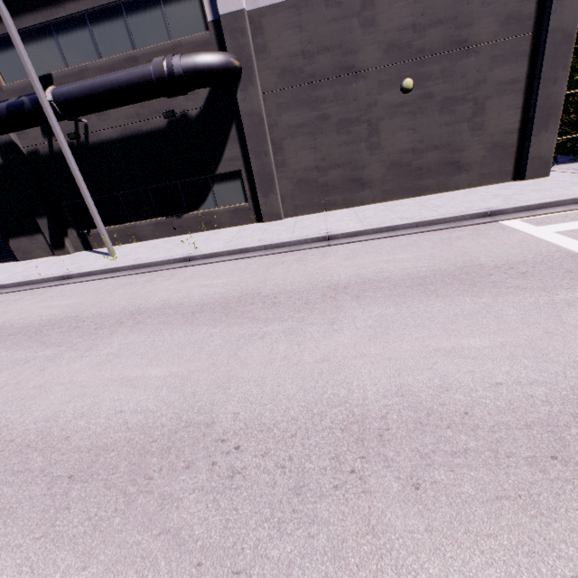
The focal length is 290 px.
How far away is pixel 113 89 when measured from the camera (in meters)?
10.4

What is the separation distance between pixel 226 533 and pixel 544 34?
1615cm

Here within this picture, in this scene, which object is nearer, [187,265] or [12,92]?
[187,265]

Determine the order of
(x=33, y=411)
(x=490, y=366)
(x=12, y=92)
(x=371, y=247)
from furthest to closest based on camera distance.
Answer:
(x=12, y=92), (x=371, y=247), (x=33, y=411), (x=490, y=366)

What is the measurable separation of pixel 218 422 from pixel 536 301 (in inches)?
211

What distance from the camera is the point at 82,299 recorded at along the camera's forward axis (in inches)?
351

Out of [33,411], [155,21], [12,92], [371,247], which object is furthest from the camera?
[12,92]

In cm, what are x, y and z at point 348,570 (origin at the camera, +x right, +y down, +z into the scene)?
(45, 213, 219)

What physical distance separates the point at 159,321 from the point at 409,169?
11.4 m

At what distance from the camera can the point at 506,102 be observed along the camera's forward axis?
1095cm

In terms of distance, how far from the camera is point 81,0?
1055cm

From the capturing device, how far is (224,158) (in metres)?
12.5

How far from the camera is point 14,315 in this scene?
8.65m

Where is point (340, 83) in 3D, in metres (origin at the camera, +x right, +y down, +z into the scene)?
(1.99, -7.87, 11.07)

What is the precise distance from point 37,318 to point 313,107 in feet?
38.9

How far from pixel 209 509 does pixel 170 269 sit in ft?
28.3

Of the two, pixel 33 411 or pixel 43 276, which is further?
pixel 43 276

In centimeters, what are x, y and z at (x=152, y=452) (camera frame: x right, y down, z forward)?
(-163, 195, 344)

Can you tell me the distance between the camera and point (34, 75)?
9.92m

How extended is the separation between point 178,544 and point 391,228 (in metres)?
9.12

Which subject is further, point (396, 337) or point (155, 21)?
point (155, 21)

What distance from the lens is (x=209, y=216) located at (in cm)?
1366

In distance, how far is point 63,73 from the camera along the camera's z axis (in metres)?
11.6
